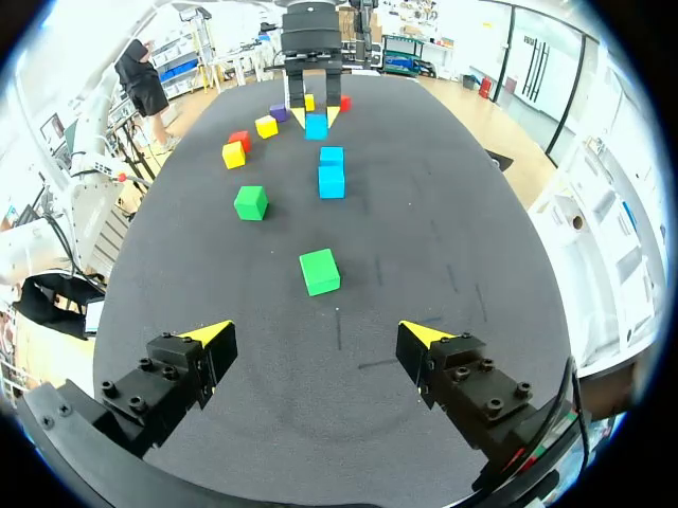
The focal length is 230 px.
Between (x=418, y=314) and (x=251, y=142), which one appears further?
(x=251, y=142)

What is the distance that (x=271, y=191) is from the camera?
0.292m

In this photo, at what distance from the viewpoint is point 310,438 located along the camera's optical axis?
5.53 inches

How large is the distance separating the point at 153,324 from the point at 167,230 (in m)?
0.137

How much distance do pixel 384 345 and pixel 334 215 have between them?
156 mm

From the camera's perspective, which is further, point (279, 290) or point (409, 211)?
point (409, 211)

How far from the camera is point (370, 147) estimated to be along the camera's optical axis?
0.340 metres

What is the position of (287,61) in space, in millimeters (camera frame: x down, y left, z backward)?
(-240, 47, -214)

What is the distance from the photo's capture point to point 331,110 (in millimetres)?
275

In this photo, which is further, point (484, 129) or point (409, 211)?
point (484, 129)

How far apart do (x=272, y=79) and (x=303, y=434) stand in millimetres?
871

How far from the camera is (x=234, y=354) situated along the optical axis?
0.100m

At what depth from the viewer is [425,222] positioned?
256mm

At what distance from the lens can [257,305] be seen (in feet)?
0.688

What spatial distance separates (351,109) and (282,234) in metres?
0.348

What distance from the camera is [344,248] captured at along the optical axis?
9.49 inches

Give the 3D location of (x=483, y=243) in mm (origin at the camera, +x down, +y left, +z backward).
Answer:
(-3, -206, -237)

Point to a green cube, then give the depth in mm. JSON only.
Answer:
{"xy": [318, 272], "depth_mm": 194}
